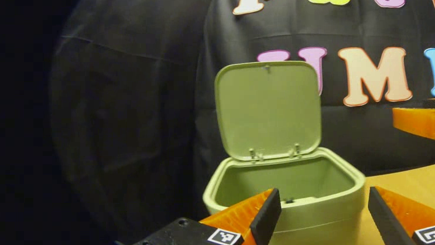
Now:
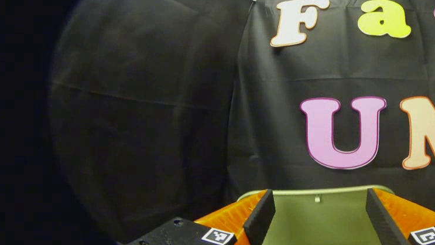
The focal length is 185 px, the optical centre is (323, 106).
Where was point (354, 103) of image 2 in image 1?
[300, 52]
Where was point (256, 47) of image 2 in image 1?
[221, 16]
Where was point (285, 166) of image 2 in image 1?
hidden
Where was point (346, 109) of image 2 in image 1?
[294, 57]
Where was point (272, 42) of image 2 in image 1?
[234, 11]
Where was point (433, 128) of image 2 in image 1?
[368, 72]
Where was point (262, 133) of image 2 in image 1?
hidden
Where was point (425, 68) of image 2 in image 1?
[361, 27]
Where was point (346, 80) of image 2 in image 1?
[295, 35]
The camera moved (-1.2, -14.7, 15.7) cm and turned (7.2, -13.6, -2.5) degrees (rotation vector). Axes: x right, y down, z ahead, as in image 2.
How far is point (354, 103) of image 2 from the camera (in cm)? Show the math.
In image 1: (300, 52)
Lens distortion: too large to triangulate
Depth by eye ≈ 63.8 cm
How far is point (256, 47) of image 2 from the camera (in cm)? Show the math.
In image 1: (221, 16)
Lens distortion: too large to triangulate
Depth by eye ≈ 74.7 cm
